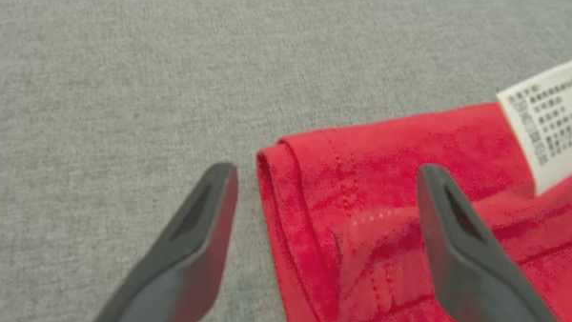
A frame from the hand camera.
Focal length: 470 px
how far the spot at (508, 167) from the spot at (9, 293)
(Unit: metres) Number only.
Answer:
0.152
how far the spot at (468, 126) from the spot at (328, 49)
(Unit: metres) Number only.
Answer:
0.081
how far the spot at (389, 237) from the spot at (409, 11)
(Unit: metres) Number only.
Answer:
0.142
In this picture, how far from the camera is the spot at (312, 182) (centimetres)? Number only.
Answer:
13.6
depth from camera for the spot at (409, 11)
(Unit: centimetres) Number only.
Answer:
23.1
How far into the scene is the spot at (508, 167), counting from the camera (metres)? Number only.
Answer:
0.146
